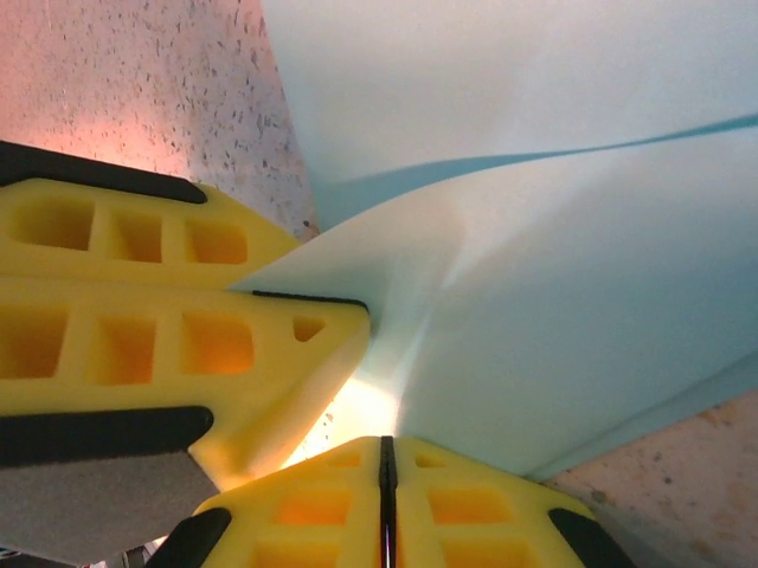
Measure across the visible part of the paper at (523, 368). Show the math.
Actual span ~ 4.7 cm
Edges: (490, 169), (541, 476)
Apparent span = sqrt((541 - 490)**2 + (476 - 169)**2) = 311 px
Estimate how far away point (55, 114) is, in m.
0.257
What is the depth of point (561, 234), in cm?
6.1
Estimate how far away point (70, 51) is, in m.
0.213
